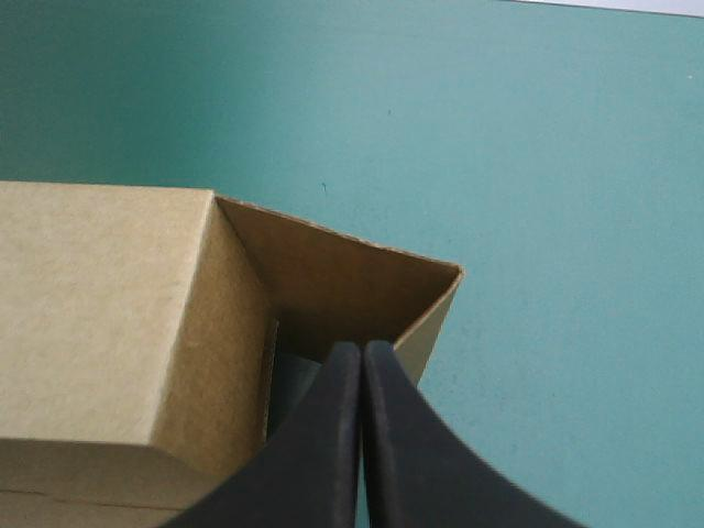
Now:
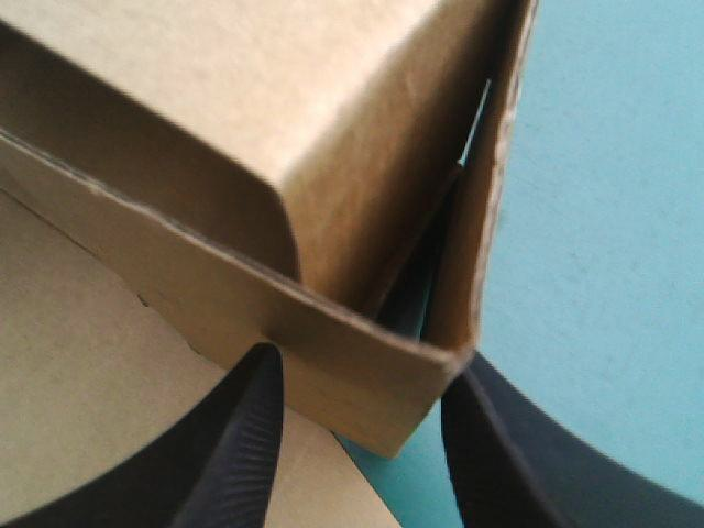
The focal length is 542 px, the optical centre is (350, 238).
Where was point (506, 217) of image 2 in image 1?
hidden
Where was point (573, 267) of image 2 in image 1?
hidden
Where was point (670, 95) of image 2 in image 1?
[450, 232]
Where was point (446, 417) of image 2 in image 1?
on the gripper
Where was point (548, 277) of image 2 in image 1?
hidden
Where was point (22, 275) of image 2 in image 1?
out of view
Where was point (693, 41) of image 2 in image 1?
[457, 182]
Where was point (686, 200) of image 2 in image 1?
[478, 314]
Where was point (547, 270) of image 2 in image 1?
hidden
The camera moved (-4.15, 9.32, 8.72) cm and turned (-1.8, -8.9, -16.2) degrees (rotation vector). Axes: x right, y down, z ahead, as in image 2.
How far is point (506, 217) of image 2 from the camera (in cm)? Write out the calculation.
Match in image 1: hidden, so can't triangulate
Estimated depth ≈ 28.2 cm
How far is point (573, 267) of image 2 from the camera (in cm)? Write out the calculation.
Match in image 1: hidden, so can't triangulate
Estimated depth ≈ 27.0 cm
